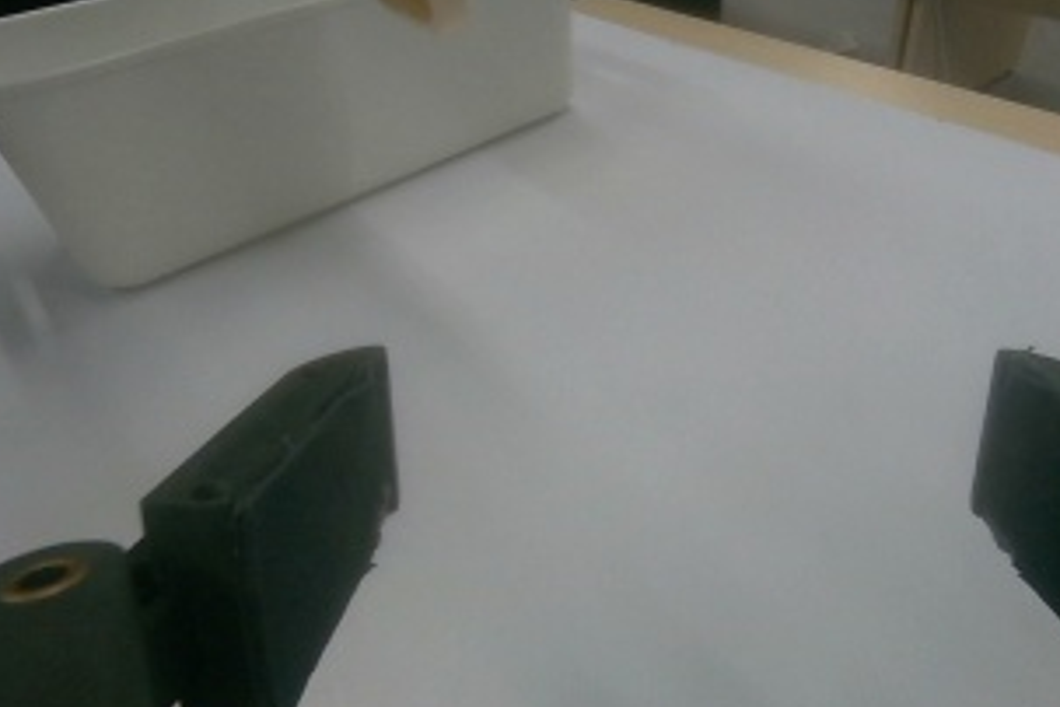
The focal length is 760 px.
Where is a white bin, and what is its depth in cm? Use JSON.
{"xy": [278, 89], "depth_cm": 32.5}
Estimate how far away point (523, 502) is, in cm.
23.2
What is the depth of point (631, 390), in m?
0.27
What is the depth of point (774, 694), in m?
0.18
